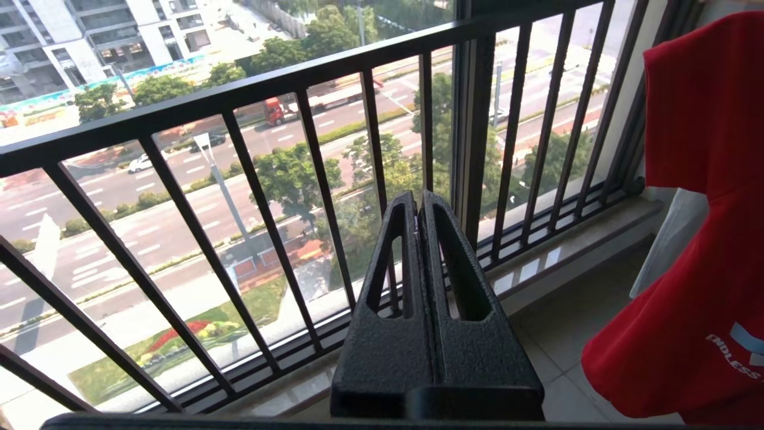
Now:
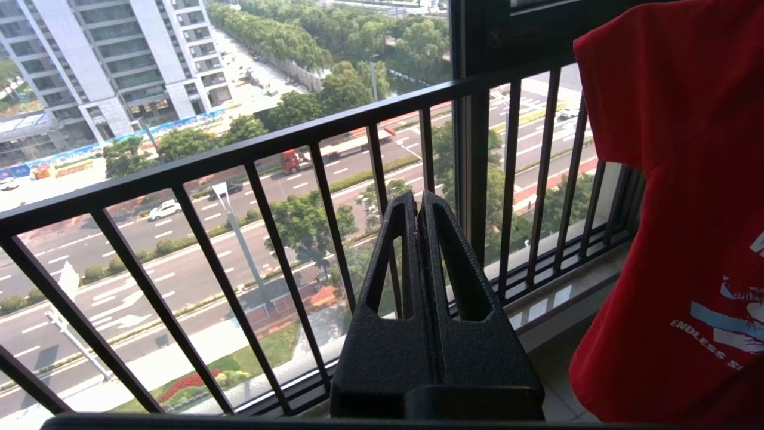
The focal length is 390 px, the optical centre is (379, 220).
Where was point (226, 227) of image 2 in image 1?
[210, 180]
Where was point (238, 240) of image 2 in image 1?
[223, 194]
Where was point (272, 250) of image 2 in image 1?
[256, 204]
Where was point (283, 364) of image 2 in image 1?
[270, 321]
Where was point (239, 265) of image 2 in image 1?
[224, 218]
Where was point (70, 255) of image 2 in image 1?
[49, 208]
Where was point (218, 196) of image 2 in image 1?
[200, 148]
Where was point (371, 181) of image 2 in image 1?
[359, 135]
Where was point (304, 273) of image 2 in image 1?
[290, 227]
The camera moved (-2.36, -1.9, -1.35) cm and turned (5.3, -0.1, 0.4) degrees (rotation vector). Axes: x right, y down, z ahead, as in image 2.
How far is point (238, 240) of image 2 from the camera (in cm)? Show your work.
In image 1: (223, 194)
Lens distortion: small
Without the rotation = (223, 194) rotated by (-5.3, 0.1, -0.4) degrees = (224, 231)
Shift in x = 224 − 238 = -14 px
Pixels from centre = 224 − 379 = -155 px
Depth = (focal length × move right − pixels from centre × move ahead) / shift = (390 × (-2.36) − (-155) × (-1.35)) / (-14) = (-920.4 − 209.25) / (-14) = -1129.65 / (-14) = 80.7 cm
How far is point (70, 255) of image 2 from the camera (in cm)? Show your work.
In image 1: (49, 208)
Lens distortion: small
Without the rotation = (49, 208) rotated by (-5.3, 0.1, -0.4) degrees = (50, 246)
Shift in x = 50 − 70 = -20 px
Pixels from centre = 50 − 379 = -329 px
Depth = (focal length × move right − pixels from centre × move ahead) / shift = (390 × (-2.36) − (-329) × (-1.35)) / (-20) = (-920.4 − 444.15) / (-20) = -1364.55 / (-20) = 68.2 cm
